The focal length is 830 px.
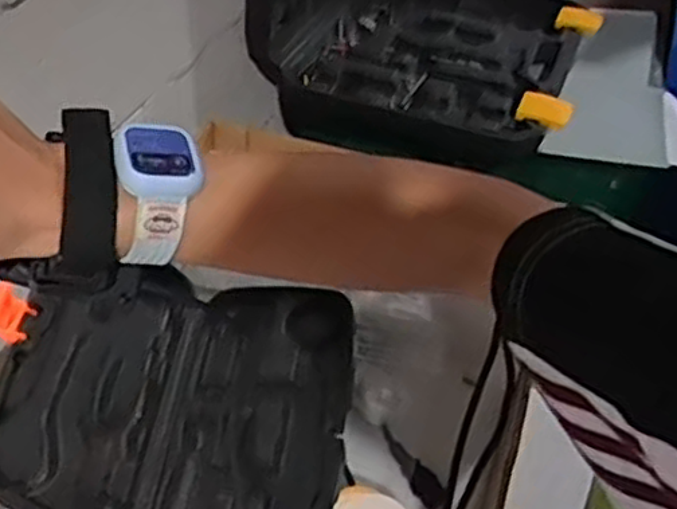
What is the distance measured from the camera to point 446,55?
1142 mm

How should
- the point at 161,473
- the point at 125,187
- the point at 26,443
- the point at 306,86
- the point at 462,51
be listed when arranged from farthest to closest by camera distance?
the point at 462,51, the point at 306,86, the point at 161,473, the point at 26,443, the point at 125,187

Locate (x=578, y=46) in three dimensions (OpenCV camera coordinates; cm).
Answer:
(33.8, -29.8, 120.3)

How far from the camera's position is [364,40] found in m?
1.173

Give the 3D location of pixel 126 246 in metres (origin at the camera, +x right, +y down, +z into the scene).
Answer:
(-0.091, -0.003, 0.353)

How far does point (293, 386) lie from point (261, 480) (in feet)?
0.265

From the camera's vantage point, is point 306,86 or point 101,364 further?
point 306,86

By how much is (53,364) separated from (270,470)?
0.190m

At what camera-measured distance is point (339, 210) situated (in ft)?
1.261

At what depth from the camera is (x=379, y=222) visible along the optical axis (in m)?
0.390

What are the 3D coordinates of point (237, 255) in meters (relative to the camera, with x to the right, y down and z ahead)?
(-0.046, 0.000, 0.378)

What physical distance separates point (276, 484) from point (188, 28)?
515 mm

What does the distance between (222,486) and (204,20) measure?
0.527 meters

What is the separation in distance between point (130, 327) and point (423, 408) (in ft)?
0.908

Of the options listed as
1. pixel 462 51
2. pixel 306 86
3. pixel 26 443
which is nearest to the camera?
pixel 26 443

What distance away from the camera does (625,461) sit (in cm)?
38.1

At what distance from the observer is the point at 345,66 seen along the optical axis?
1083 millimetres

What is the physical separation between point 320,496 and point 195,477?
0.342 feet

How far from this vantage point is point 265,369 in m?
0.717

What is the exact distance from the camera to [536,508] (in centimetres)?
78.7

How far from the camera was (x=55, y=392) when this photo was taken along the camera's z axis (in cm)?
63.9

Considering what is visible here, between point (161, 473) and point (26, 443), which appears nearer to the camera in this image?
point (26, 443)

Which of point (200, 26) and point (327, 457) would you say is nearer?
point (327, 457)
